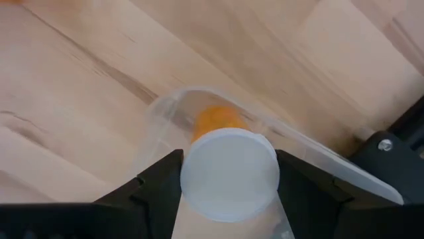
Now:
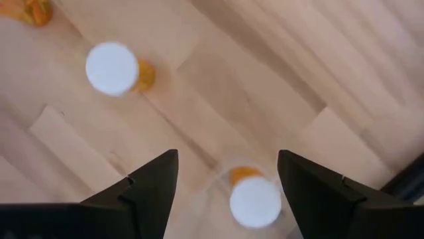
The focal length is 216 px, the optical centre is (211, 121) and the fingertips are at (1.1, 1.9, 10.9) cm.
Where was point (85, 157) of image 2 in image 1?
out of view
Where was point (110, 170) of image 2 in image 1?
[19, 140]
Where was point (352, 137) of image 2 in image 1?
[372, 33]
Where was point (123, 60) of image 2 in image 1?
out of view
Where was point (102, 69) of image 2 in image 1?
out of view
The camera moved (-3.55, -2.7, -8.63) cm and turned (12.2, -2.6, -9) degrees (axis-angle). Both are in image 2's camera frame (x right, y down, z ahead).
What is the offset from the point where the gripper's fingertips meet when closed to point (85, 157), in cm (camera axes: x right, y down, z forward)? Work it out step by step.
Match in image 1: out of view, so can't triangulate
Estimated depth ≈ 26.4 cm
Right of the camera ≈ -15.7 cm
Down from the camera ≈ 4.5 cm
From the fingertips = (right, down, depth) - fingertips = (-15.7, 4.5, 26.4) - (1.1, 1.9, 10.9) = (-16.8, 2.6, 15.5) cm
Is that point where the fingertips would close? no
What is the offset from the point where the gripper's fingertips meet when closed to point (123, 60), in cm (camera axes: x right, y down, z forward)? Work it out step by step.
Match in image 1: out of view, so can't triangulate
Estimated depth ≈ 18.3 cm
Right of the camera = (x - centre x) · depth / focal length = (123 - 211) · 18.3 / 216 = -7.5 cm
Down from the camera = (y - centre y) · depth / focal length = (60 - 121) · 18.3 / 216 = -5.2 cm
From the fingertips = (right, down, depth) - fingertips = (-7.5, -5.2, 18.3) - (1.1, 1.9, 10.9) = (-8.6, -7.1, 7.4) cm
Is that point where the fingertips would close? no
